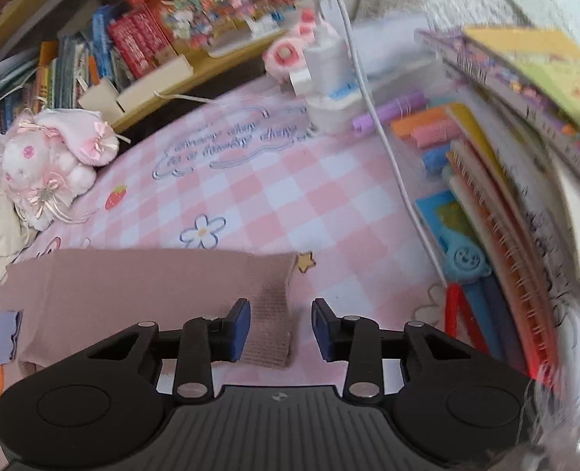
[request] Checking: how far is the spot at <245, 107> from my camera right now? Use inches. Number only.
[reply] 13.2
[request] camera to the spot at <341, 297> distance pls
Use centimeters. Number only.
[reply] 17.2
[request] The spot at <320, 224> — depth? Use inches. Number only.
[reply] 8.1
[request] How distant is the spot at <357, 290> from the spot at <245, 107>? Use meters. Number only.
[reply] 0.270
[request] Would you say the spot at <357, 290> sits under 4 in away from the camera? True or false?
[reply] false
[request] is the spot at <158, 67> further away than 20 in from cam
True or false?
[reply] false
